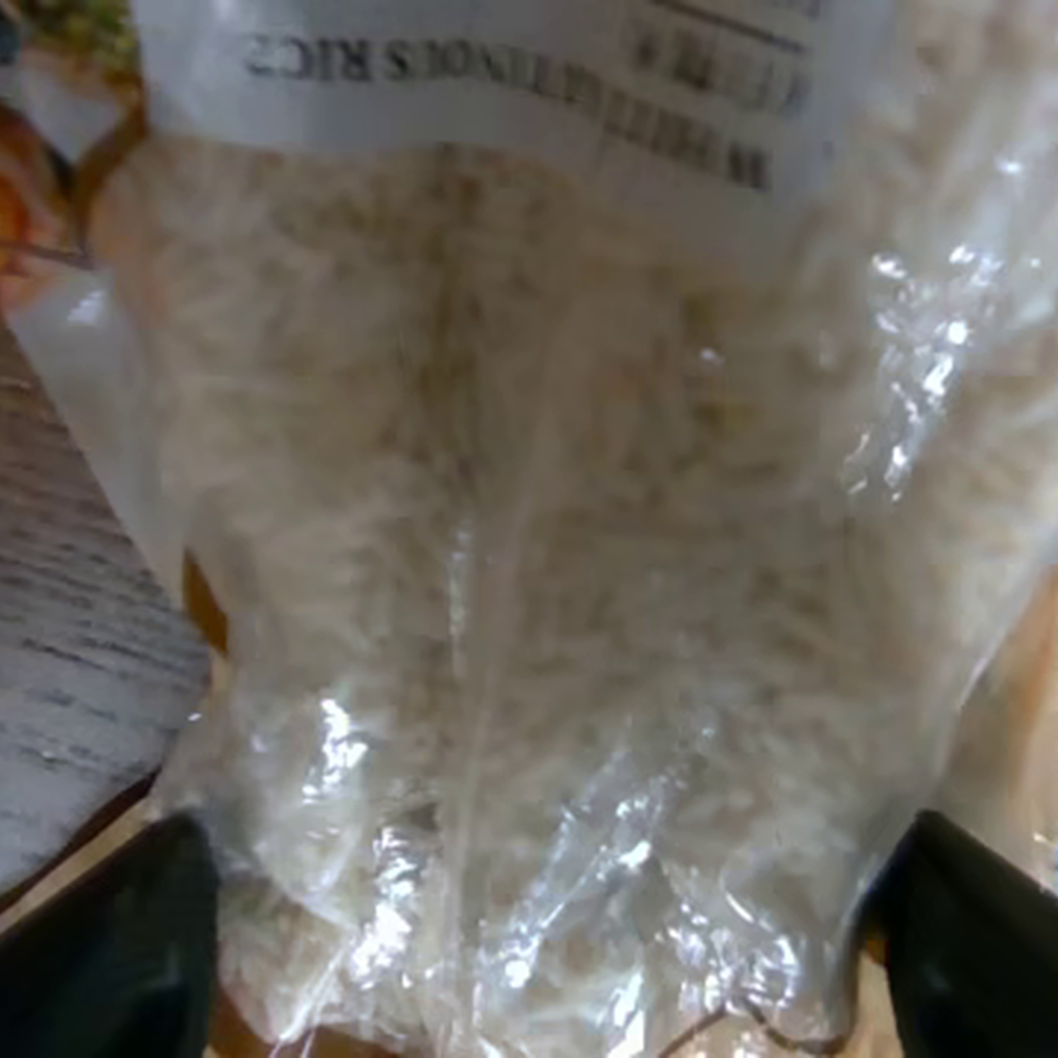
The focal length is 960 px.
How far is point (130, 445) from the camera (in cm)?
8.8
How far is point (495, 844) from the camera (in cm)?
8.6
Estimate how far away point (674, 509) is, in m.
0.077
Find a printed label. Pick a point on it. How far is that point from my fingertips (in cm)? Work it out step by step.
Where the fingertips would meet: at (578, 868), depth ~ 9.5 cm
Printed label: at (674, 98), depth ~ 7.0 cm
Forward = object depth - fingertip depth = 7.0 - 9.5 = -2.5 cm
Right of the fingertips ~ 0.7 cm
Down from the fingertips ~ -6.6 cm
Straight-line distance = sqrt(forward**2 + right**2 + down**2) = sqrt((-2.5)**2 + 0.7**2 + (-6.6)**2) = 7.1 cm
